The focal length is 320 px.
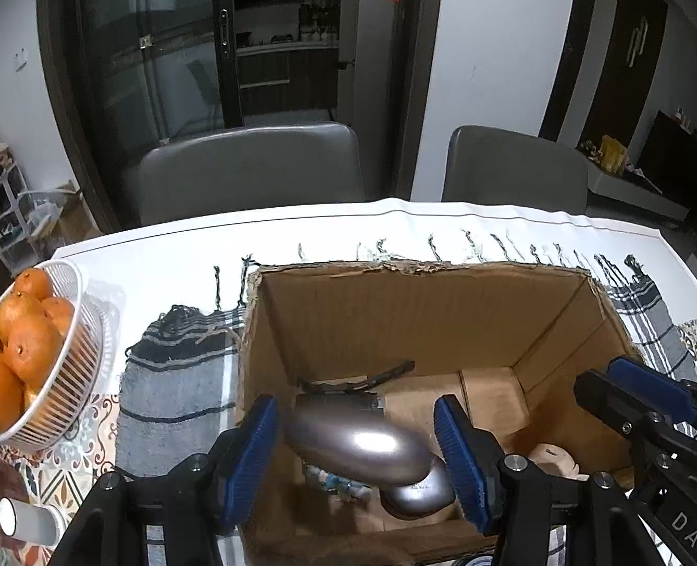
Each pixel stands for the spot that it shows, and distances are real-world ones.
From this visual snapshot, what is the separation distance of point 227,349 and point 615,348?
33.8 cm

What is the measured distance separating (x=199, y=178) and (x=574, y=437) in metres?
0.567

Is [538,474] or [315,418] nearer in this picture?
[538,474]

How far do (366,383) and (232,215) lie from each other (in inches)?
13.29

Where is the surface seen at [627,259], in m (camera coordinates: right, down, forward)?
(0.541, -0.066, 0.448)

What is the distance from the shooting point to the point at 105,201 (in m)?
1.213

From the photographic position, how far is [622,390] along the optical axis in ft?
0.290

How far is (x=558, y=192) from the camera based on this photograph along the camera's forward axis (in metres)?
0.544

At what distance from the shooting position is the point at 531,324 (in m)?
0.227

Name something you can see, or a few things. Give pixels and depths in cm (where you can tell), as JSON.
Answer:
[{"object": "white table", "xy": [162, 258], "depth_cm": 40.1}, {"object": "fringe", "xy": [179, 314], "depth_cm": 31.9}, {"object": "handle", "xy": [360, 448], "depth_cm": 8.4}, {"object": "open brown cardboard box", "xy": [412, 304], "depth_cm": 19.7}, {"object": "dark glass door", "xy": [177, 60]}]

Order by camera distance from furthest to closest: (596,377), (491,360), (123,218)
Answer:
(123,218) > (491,360) > (596,377)

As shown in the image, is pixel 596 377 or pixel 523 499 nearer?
pixel 523 499

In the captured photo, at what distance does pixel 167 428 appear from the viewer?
0.240m

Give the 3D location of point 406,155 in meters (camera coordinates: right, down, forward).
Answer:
(0.241, -0.549, 1.284)

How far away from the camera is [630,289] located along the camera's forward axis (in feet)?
1.297

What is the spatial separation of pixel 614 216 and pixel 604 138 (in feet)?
2.179

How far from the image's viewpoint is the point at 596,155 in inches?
71.03

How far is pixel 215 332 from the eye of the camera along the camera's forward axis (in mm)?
316
